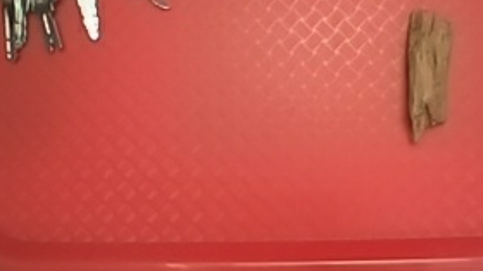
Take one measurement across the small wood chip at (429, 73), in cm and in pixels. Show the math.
True size ~ 6.0 cm
Opposite edges: (429, 11), (429, 128)
Size in the image = 128 - 11 = 117 px
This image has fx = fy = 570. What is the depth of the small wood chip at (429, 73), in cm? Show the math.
Depth = focal length * true size / size in the image = 570 * 6.0 / 117 = 29.2 cm
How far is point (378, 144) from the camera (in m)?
0.293
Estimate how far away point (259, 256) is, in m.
0.281
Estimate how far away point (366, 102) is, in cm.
29.4
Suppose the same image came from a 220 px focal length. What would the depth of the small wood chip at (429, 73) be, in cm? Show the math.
Depth = focal length * true size / size in the image = 220 * 6.0 / 117 = 11.3 cm
